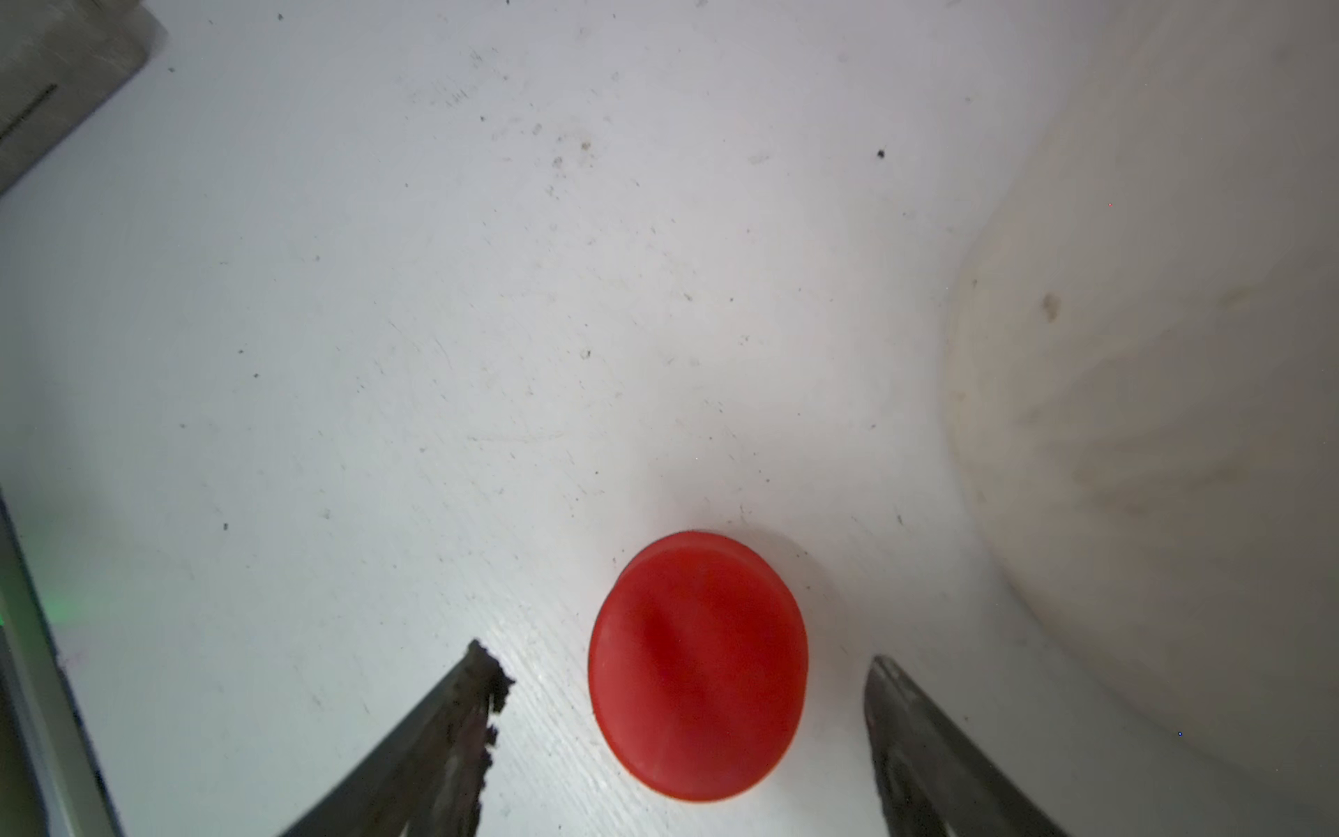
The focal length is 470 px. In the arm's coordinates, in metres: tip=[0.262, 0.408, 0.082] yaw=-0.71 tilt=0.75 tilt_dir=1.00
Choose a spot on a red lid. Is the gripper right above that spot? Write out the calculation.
Red lid: pixel (699, 643)
Spot straight below the gripper: (695, 646)
Gap right in the image ~ 0.002 m
Gap up in the image ~ 0.001 m
Image right, in the arm's axes = (cos(yaw), sin(yaw)) = (cos(-0.71), sin(-0.71)) = (0.758, -0.652)
Image up, in the arm's axes = (-sin(yaw), cos(yaw)) = (0.652, 0.758)
Move = gap right * image right + gap up * image up = 0.002 * (0.758, -0.652) + 0.001 * (0.652, 0.758) = (0.002, -0.001) m
Target = tip + move = (0.262, 0.408) + (0.002, -0.001) = (0.264, 0.407) m
Distance to move = sqrt(0.002**2 + (-0.001)**2) = 0.002 m
Lined up (within 0.02 m)? 0.002 < 0.02, so yes
